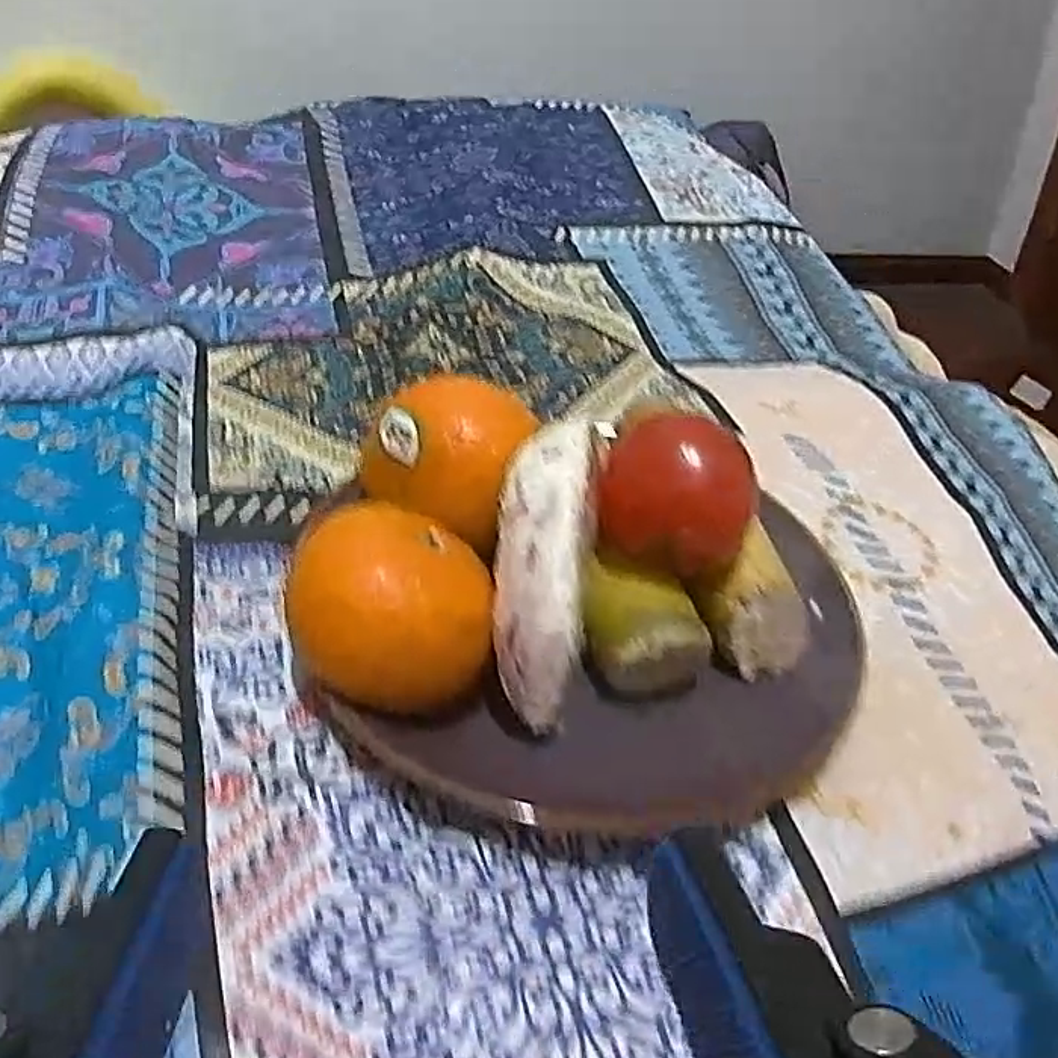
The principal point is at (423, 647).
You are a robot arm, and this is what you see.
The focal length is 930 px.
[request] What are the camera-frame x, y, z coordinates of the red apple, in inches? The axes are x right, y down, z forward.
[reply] (2.8, -1.4, 10.4)
